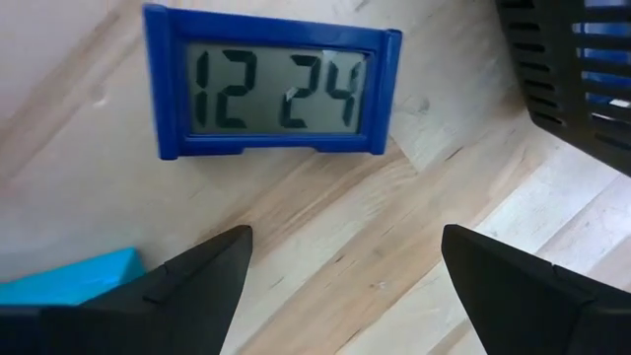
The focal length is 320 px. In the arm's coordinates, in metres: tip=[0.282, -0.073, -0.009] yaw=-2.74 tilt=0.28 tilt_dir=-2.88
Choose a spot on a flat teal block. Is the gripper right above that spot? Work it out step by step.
Flat teal block: at (65, 278)
Where the gripper would land: (338, 223)
Offset right in the picture ≈ -0.084 m
Offset up in the picture ≈ 0.000 m
Picture right, in the arm's axes = (cos(yaw), sin(yaw)) = (cos(-2.74), sin(-2.74)) = (-0.920, -0.391)
Picture up, in the arm's axes = (-sin(yaw), cos(yaw)) = (0.391, -0.920)
Move = offset right × picture right + offset up × picture up = -0.084 × (-0.920, -0.391) + 0.000 × (0.391, -0.920) = (0.077, 0.033) m
Target = tip + move = (0.282, -0.073) + (0.077, 0.033) = (0.359, -0.040) m
Length of the move = √(0.077² + 0.033²) = 0.084 m
Lined up (within 0.02 m)? 0.084 ≥ 0.02, so no
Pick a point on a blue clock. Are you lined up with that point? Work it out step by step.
Blue clock: at (270, 83)
Where the gripper would land: (338, 223)
Offset right in the picture ≈ -0.023 m
Offset up in the picture ≈ 0.051 m
Picture right, in the arm's axes = (cos(yaw), sin(yaw)) = (cos(-2.74), sin(-2.74)) = (-0.920, -0.391)
Picture up, in the arm's axes = (-sin(yaw), cos(yaw)) = (0.391, -0.920)
Move = offset right × picture right + offset up × picture up = -0.023 × (-0.920, -0.391) + 0.051 × (0.391, -0.920) = (0.041, -0.038) m
Target = tip + move = (0.282, -0.073) + (0.041, -0.038) = (0.323, -0.111) m
Length of the move = √(0.041² + (-0.038)²) = 0.056 m
Lined up (within 0.02 m)? 0.056 ≥ 0.02, so no
